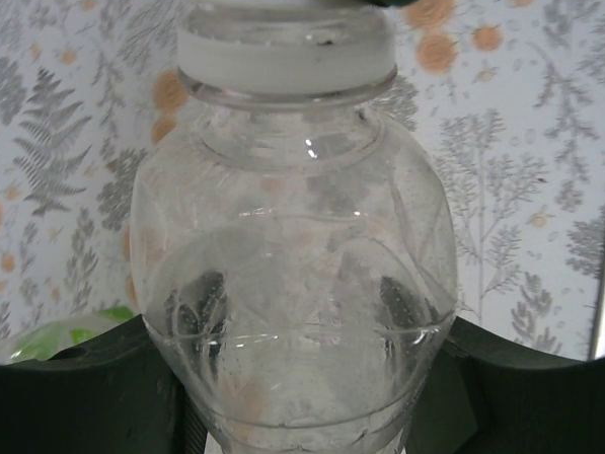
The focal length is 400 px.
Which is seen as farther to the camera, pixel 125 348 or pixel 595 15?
pixel 595 15

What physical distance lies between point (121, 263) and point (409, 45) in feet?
1.068

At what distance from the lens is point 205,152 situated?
1.270 feet

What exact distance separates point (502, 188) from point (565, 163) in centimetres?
4.7

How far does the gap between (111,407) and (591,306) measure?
325 mm

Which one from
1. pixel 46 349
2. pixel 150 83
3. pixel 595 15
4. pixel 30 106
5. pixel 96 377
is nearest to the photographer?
pixel 96 377

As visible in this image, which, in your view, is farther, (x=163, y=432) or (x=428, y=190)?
(x=428, y=190)

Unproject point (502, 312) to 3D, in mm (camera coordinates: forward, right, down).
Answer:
(298, 150, 64)

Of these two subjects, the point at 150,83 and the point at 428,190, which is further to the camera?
the point at 150,83

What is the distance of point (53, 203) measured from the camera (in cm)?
40.3

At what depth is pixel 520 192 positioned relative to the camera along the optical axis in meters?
0.298

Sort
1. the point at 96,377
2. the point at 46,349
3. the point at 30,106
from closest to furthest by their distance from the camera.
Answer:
the point at 96,377 → the point at 46,349 → the point at 30,106

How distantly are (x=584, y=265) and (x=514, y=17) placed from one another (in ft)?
0.636

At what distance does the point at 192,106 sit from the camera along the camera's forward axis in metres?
0.369

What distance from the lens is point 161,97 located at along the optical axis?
0.377 metres

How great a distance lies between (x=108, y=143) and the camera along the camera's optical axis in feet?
1.278

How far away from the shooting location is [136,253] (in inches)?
14.86

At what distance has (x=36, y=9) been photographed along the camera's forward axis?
1.377ft

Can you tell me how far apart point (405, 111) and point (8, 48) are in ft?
1.410

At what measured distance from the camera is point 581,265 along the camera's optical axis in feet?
0.940

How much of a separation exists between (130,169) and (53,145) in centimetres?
9.9

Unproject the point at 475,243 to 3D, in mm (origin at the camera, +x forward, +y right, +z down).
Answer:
(304, 133, 13)

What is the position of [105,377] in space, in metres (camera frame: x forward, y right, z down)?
(0.064, -0.032, 0.025)
